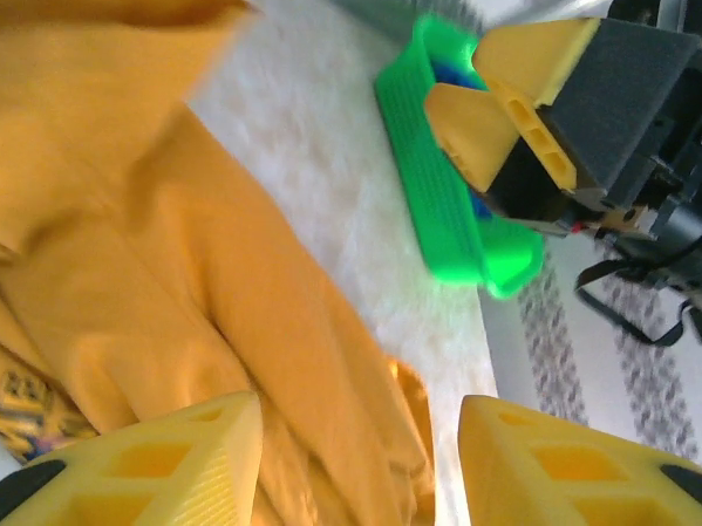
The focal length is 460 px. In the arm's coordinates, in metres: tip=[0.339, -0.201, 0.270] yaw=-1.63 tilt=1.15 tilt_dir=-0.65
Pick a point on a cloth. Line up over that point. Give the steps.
Cloth: at (225, 316)
Going straight down, the gripper lands: left of the picture
Offset right in the picture ≈ 0.104 m
Offset up in the picture ≈ 0.074 m
Picture right, in the arm's axes = (cos(yaw), sin(yaw)) = (cos(-1.63), sin(-1.63)) = (-0.059, -0.998)
Picture up, in the arm's axes = (-sin(yaw), cos(yaw)) = (0.998, -0.059)
Move = offset right · picture right + offset up · picture up = 0.104 · (-0.059, -0.998) + 0.074 · (0.998, -0.059) = (0.068, -0.108) m
New position = tip + move = (0.339, -0.201) + (0.068, -0.108) = (0.407, -0.309) m
Length of the move = √(0.068² + (-0.108)²) = 0.128 m
Already lined up (within 0.02 m)? 0.128 ≥ 0.02, so no
